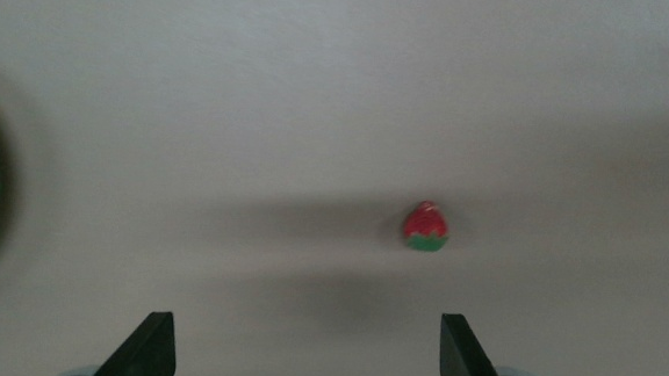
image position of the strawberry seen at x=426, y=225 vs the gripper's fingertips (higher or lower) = higher
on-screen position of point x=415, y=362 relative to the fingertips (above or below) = below
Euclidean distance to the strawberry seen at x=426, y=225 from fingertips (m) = 0.18
